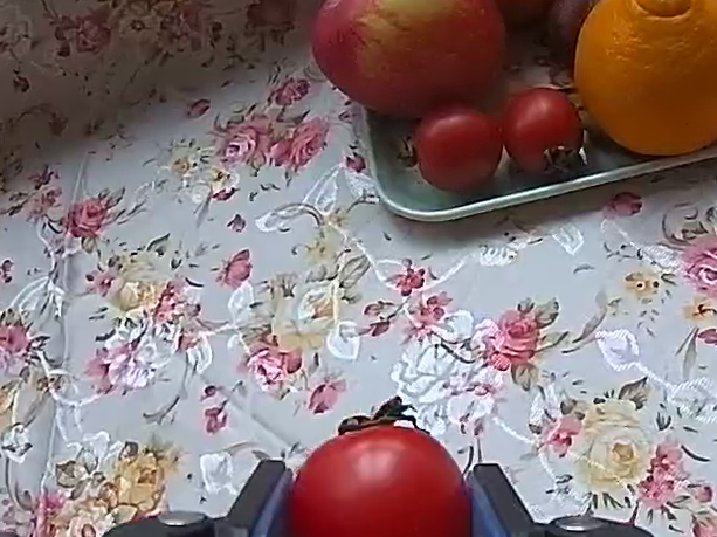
Question: In a camera coordinate system whose z axis points into the scene, would the apple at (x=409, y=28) sit at a lower z than the red tomato at (x=377, y=503)?
Answer: no

Question: If both sat the same distance from one lamp, which of the cherry tomato at (x=455, y=144) or the apple would cast the smaller shadow?
Answer: the cherry tomato

Question: After the wrist spins the camera half a turn around its viewing axis, where would the orange fruit at (x=663, y=54) be relative to the red tomato at (x=377, y=503): right or left?
Answer: left

Question: From which side should air be blown at the orange fruit at (x=663, y=54) to move it away from the photo's middle, right or left?
Answer: left

Question: Of the apple and the red tomato at (x=377, y=503), is the red tomato at (x=377, y=503) the one that isn't nearer the camera?
Answer: no

